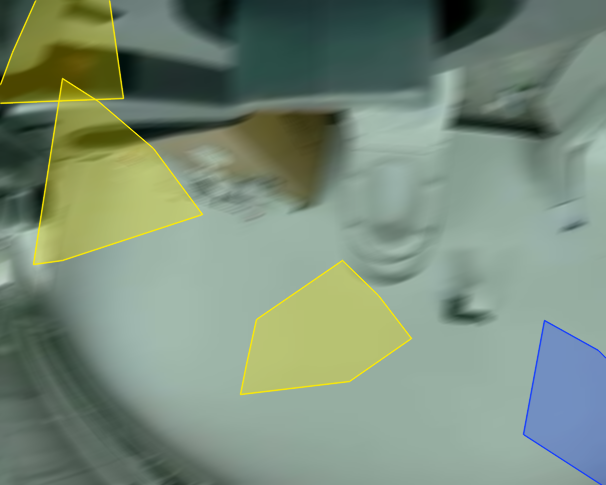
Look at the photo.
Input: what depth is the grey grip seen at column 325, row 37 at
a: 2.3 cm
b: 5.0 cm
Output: b
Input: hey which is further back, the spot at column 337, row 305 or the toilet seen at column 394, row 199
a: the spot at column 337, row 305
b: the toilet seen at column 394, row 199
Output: a
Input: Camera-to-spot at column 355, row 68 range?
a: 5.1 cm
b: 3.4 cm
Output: a
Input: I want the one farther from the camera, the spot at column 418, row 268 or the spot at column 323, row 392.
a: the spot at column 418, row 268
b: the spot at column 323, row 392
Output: b
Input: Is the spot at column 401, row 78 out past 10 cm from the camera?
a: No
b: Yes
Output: a
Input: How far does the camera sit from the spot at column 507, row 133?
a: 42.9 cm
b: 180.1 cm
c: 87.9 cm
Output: c
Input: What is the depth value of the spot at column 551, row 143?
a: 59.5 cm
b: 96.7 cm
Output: a
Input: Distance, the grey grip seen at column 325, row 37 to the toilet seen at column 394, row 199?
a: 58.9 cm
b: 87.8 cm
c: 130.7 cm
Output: b
